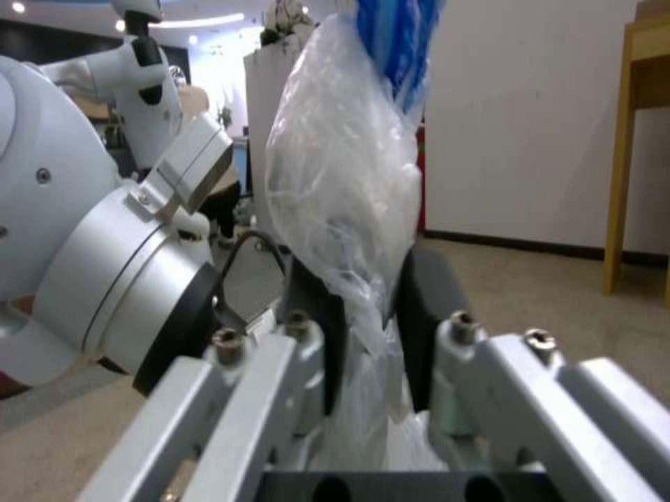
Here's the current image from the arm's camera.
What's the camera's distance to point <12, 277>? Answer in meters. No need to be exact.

0.16 meters

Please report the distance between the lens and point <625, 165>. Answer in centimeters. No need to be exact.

138 centimeters

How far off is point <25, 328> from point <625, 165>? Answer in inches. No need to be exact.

72 inches

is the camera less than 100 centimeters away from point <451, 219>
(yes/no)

no

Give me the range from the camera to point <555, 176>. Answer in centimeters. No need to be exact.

184 centimeters

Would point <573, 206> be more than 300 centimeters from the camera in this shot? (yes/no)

no

